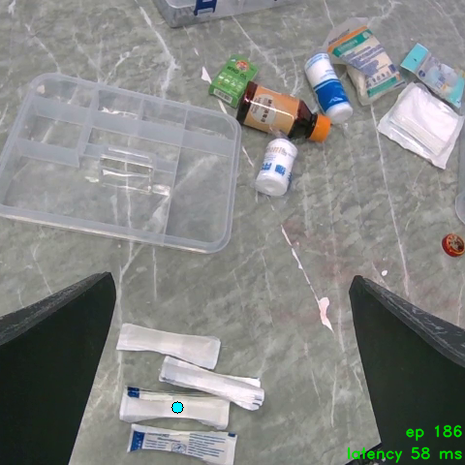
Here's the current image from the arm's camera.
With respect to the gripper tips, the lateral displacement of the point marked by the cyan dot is 5 cm left.
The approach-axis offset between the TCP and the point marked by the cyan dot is 2 cm.
